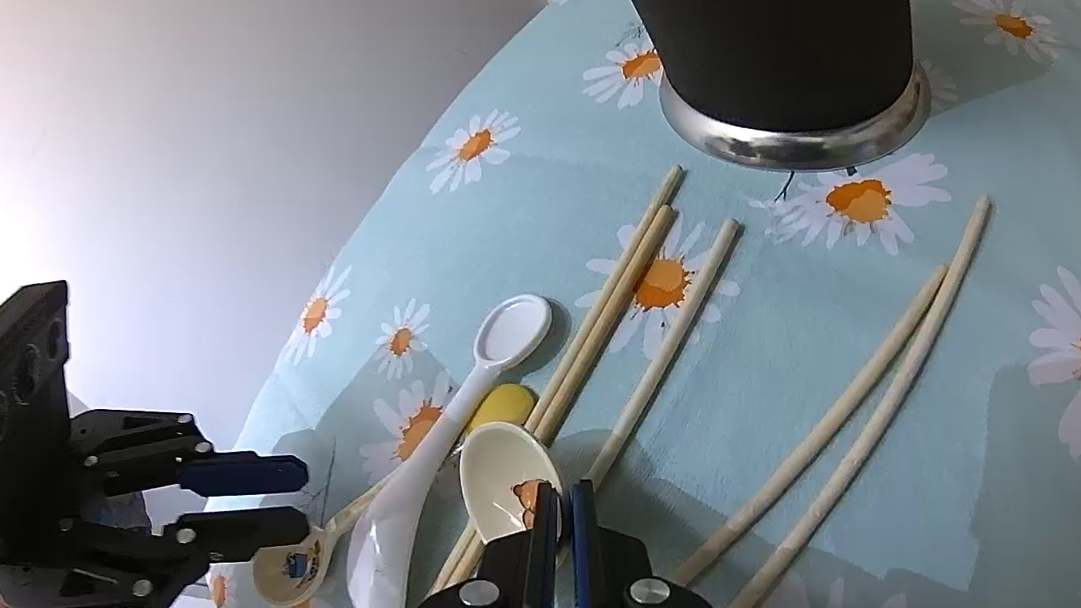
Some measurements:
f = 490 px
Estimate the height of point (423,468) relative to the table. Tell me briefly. It's 1.5cm up.
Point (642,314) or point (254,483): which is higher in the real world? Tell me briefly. It's point (254,483).
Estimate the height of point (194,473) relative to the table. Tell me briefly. Its height is 6.1cm.
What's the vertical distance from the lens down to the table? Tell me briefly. It's 13.4cm up.
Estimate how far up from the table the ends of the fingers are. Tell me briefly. I'd estimate 1.5cm.
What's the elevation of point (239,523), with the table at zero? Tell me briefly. Its height is 5.1cm.
